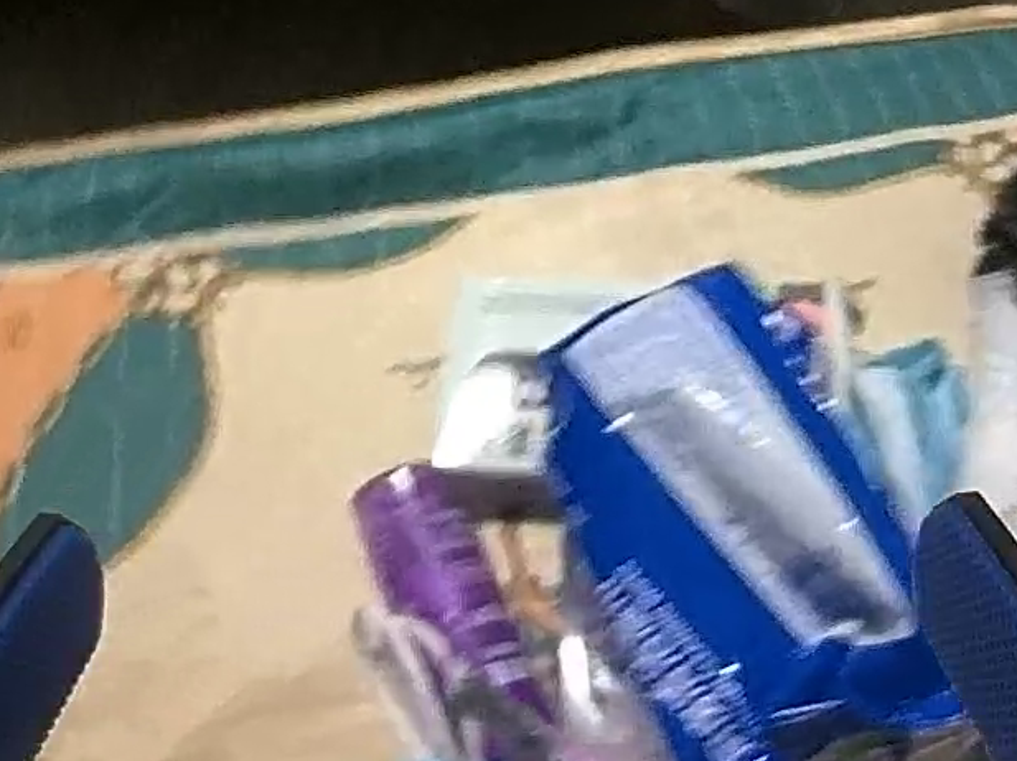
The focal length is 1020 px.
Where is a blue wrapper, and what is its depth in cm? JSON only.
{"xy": [744, 555], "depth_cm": 22.8}
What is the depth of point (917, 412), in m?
0.271
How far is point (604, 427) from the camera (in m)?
0.249
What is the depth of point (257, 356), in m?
0.340
